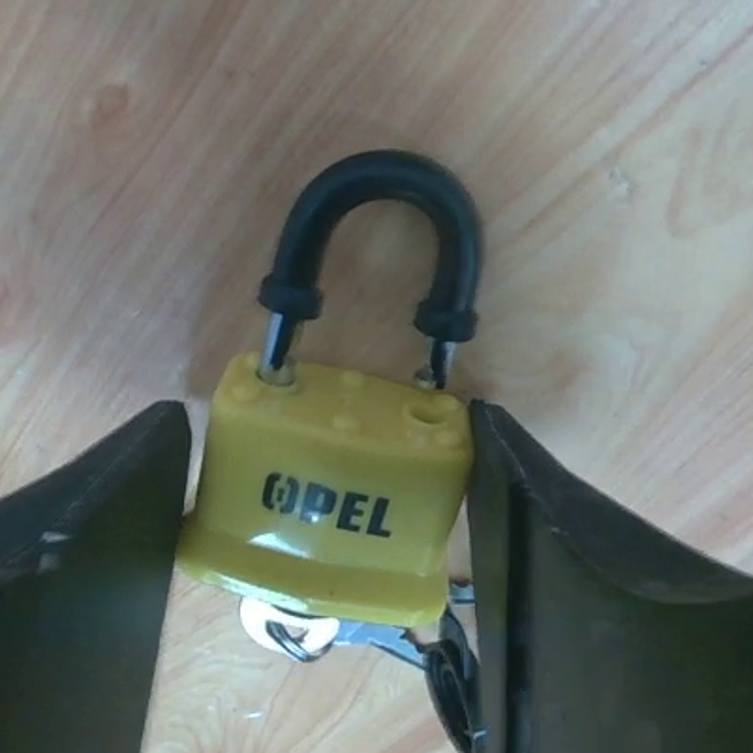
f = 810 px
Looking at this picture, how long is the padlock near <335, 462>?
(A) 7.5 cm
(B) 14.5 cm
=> A
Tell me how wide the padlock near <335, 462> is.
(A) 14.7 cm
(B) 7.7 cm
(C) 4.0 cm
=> C
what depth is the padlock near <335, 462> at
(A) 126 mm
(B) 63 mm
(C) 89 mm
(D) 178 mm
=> A
